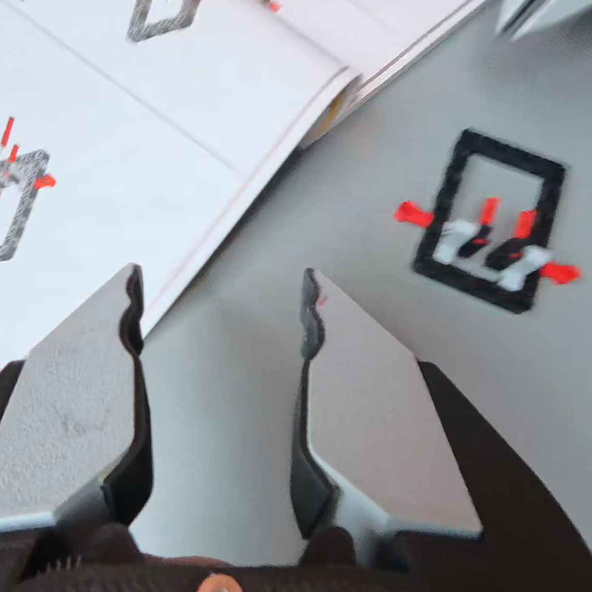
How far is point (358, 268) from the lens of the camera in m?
0.215

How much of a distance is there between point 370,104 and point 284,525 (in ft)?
0.721

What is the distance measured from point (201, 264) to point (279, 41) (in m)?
0.110

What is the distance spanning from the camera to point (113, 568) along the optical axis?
0.049m

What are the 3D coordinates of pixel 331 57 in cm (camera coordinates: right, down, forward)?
(1.3, -10.9, 20.4)

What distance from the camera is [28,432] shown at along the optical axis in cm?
6.7

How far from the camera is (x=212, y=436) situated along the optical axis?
0.580ft

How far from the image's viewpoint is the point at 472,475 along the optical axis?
7.4cm

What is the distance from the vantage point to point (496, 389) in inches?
8.18

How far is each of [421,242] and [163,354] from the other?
0.446 ft

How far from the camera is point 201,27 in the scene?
7.86 inches

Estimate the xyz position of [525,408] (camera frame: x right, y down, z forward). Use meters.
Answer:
(0.098, 0.051, 0.207)

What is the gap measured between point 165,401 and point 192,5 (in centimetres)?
18.7

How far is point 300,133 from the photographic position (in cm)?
19.5

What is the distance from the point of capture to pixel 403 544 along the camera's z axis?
63 mm

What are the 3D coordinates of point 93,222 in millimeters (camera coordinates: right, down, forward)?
(-98, -35, 190)
